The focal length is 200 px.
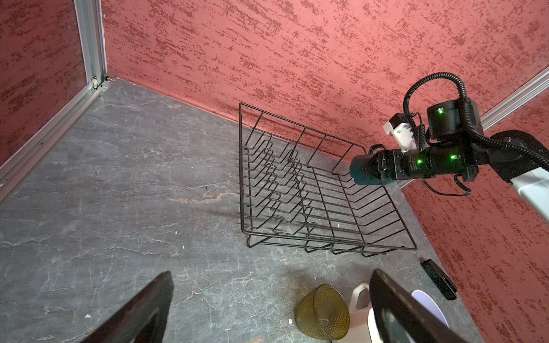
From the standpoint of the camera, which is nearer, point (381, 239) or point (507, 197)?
point (381, 239)

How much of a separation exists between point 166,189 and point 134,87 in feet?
1.030

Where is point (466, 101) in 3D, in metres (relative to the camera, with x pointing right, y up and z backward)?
(0.339, 0.116, -0.357)

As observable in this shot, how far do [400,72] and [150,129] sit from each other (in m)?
0.701

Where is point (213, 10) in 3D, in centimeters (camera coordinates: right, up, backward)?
(-14.2, 34.7, -45.3)

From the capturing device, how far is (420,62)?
573mm

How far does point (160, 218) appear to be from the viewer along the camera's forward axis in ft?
1.210

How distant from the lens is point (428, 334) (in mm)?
63

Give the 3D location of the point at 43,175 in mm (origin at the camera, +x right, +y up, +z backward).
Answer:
(-382, -5, -321)

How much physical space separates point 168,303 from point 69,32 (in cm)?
60.0

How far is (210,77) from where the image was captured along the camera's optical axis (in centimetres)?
56.4

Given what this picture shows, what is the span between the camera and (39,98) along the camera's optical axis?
379 mm

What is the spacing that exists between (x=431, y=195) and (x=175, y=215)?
976 mm

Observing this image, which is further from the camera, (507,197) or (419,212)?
(419,212)

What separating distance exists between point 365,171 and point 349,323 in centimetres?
31.7

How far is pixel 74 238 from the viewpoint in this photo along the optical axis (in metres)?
0.296

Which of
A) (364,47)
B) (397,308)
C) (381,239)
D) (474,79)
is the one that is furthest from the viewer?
(474,79)

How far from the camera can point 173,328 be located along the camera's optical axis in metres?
0.291

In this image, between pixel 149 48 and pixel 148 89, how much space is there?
0.097 metres

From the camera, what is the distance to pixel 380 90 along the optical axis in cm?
62.7

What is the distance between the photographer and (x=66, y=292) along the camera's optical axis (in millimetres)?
261

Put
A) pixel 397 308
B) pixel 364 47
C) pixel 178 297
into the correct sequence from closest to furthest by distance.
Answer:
pixel 397 308 → pixel 178 297 → pixel 364 47

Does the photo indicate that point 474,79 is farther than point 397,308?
Yes
